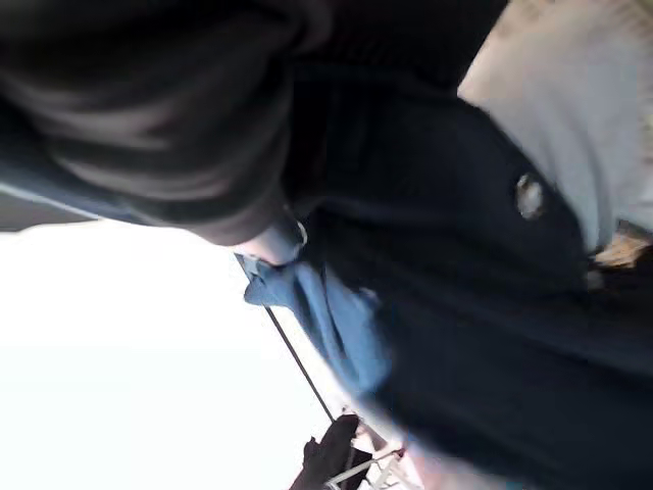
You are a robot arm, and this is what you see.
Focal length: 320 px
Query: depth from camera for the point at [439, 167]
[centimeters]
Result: about 11.7 cm
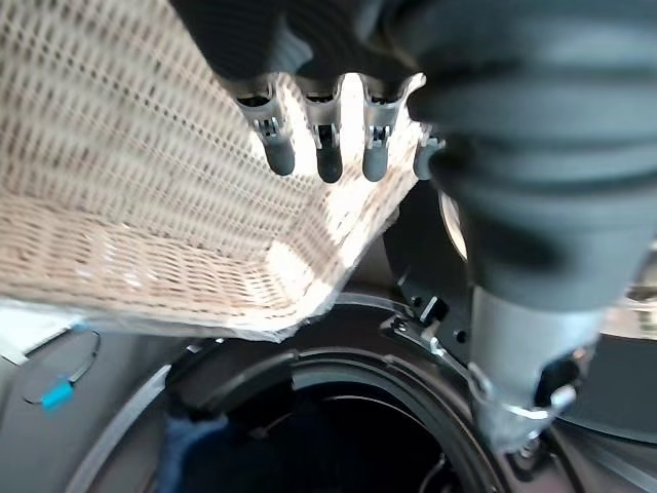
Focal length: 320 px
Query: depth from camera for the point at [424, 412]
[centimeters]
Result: about 32.2 cm
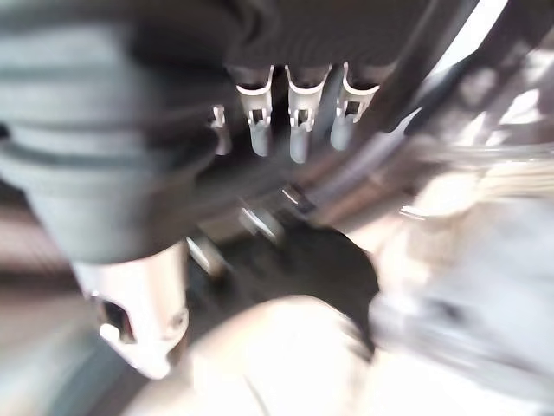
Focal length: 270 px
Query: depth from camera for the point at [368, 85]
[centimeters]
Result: about 11.2 cm
